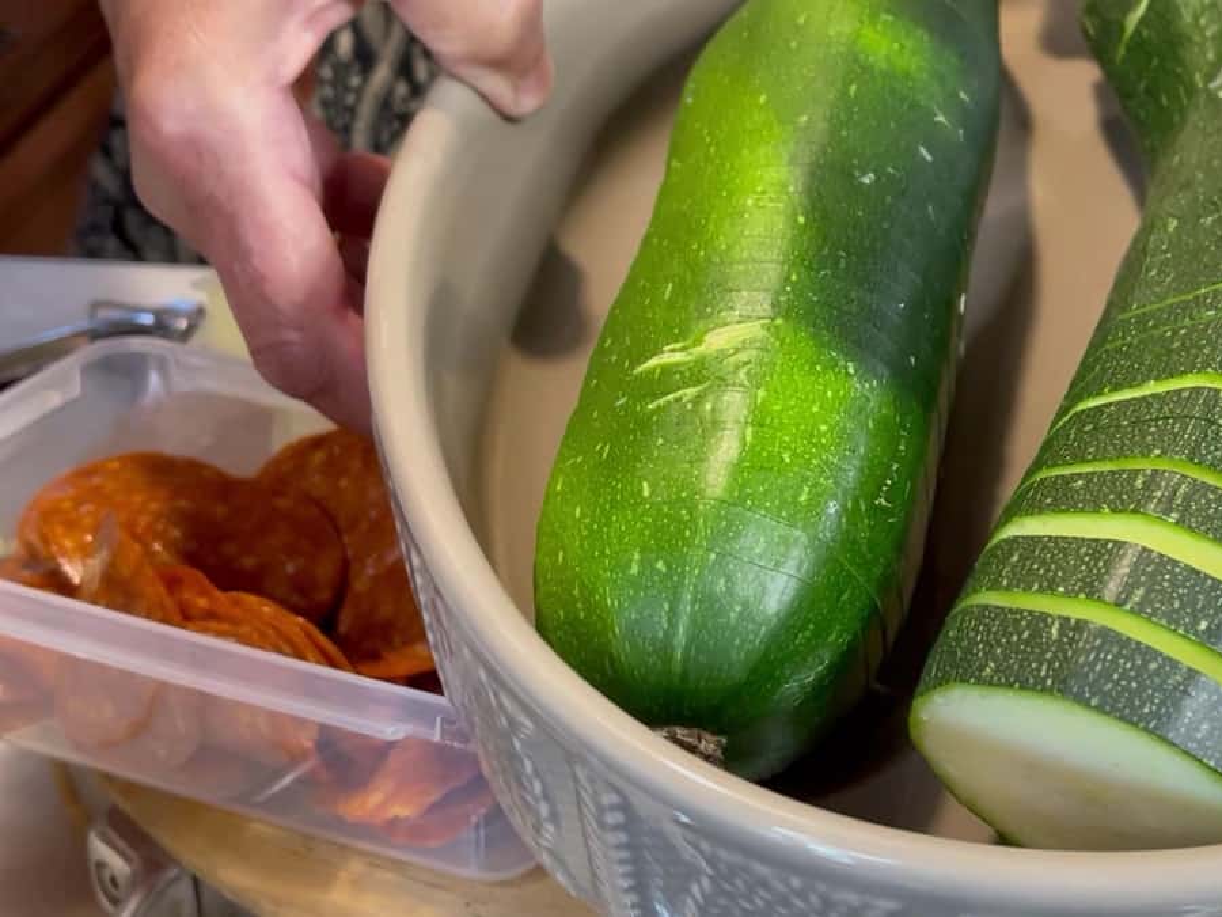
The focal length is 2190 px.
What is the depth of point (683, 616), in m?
0.33
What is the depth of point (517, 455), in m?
0.40
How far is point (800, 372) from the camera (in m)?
0.35
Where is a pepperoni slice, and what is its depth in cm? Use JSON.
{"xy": [194, 527], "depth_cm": 42.7}
